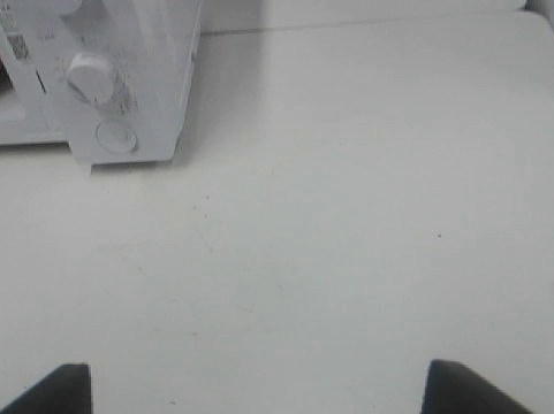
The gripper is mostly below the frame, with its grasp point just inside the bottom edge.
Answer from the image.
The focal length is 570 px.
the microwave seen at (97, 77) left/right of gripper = Left.
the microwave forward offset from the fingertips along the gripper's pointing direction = 36.9 centimetres.
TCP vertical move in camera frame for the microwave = Up.
